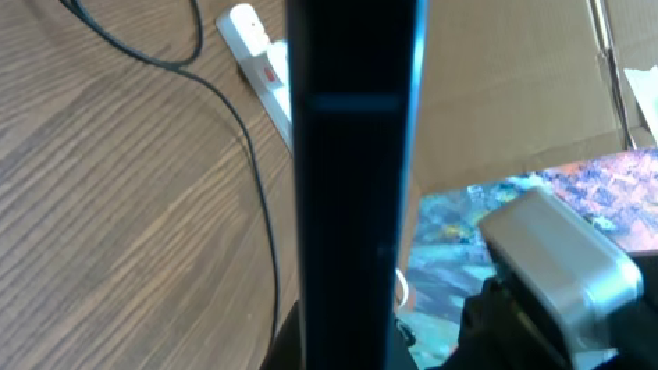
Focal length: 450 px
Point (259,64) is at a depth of 53.0 centimetres.
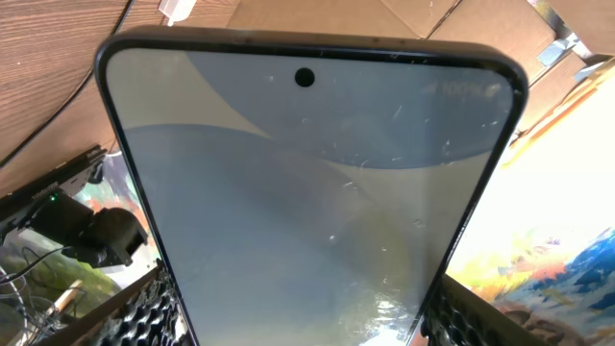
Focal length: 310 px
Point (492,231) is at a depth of 108.5 centimetres.
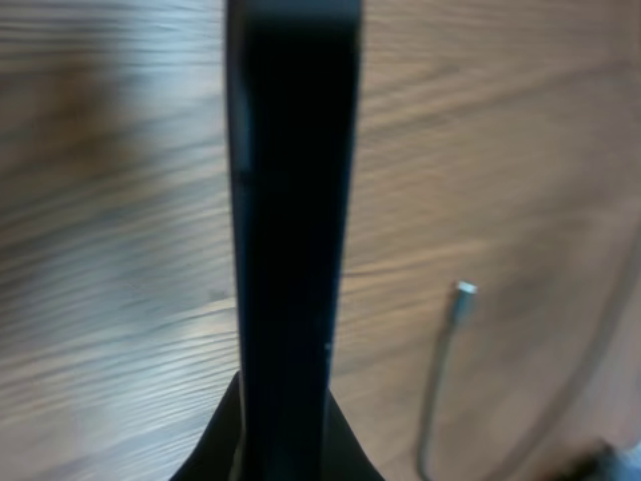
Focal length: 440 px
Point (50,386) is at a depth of 20.3 centimetres.
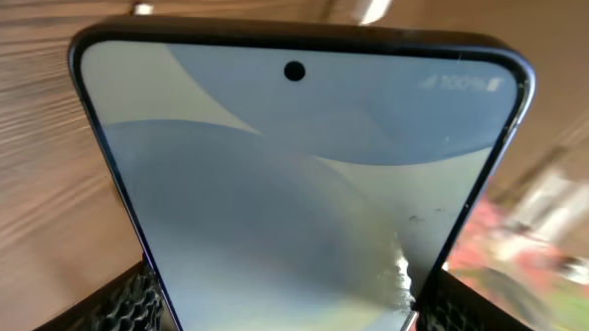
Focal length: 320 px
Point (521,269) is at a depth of 93.4 centimetres.
